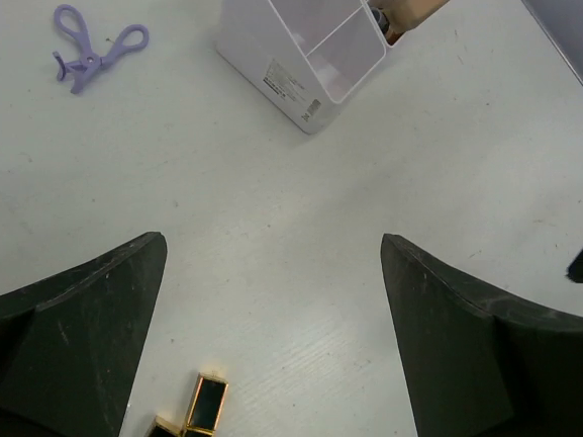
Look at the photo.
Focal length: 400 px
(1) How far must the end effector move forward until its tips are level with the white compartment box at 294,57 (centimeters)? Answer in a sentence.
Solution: Ignoring sideways offset, the white compartment box at 294,57 is ahead of the fingertips along the approach axis by 23.3 centimeters.
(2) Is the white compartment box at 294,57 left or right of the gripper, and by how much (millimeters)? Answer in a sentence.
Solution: With respect to the gripper tips, the lateral displacement of the white compartment box at 294,57 is 11 millimeters to the right.
